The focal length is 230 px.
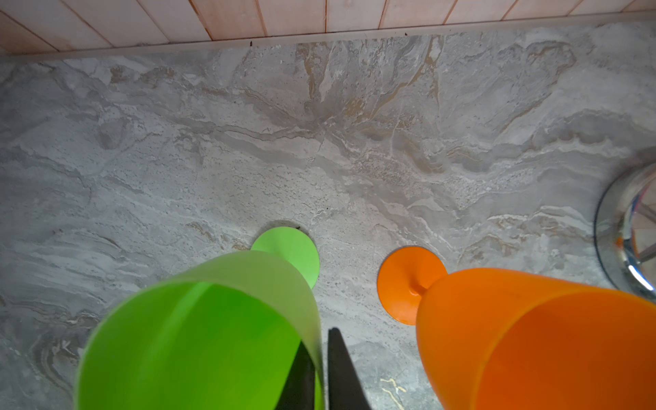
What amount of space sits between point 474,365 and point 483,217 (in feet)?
0.682

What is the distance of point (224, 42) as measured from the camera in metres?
0.259

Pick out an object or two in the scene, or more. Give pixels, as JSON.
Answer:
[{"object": "green wine glass", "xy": [213, 337]}]

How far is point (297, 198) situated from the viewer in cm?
24.6

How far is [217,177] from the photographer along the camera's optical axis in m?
0.248

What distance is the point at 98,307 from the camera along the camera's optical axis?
0.798ft

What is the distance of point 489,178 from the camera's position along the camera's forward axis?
0.245 metres

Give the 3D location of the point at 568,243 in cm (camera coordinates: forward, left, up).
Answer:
(24.1, -26.0, -3.2)

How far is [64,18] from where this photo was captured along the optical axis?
237mm

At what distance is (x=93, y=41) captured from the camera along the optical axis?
26.5 centimetres

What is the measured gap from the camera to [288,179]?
9.73 inches

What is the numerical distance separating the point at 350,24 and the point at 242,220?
24.4 centimetres

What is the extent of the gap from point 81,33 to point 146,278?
0.265m

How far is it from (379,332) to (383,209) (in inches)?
4.73

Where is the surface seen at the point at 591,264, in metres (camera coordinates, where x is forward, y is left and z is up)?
(0.240, -0.284, -0.052)
